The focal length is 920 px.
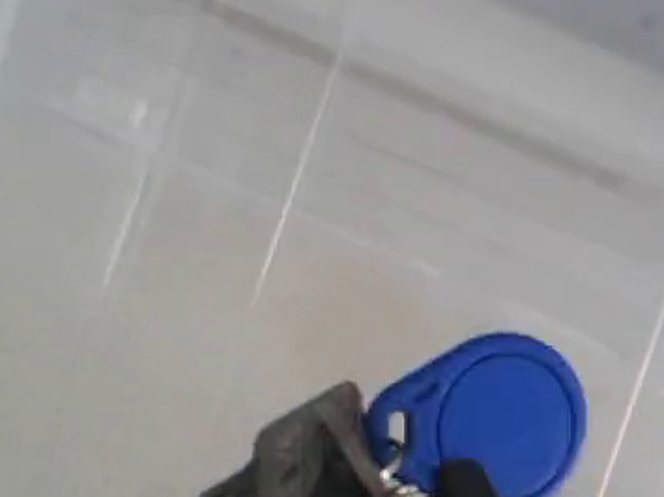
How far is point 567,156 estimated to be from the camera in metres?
0.322

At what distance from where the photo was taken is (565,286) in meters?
0.310

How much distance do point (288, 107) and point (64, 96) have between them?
77 mm

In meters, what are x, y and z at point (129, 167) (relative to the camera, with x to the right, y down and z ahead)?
(-0.069, -0.028, 0.326)

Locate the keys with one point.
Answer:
[494, 413]

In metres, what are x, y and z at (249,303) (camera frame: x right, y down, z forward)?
(-0.028, 0.019, 0.315)

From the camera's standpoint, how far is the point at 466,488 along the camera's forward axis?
0.345ft

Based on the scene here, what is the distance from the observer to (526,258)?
313 millimetres

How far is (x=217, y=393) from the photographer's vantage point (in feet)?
1.011

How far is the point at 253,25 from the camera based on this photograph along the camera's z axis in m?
0.337

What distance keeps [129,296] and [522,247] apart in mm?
134

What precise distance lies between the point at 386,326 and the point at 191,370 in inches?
2.61

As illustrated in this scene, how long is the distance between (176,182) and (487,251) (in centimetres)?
11.0

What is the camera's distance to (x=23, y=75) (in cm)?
33.3

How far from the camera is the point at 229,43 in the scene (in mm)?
335
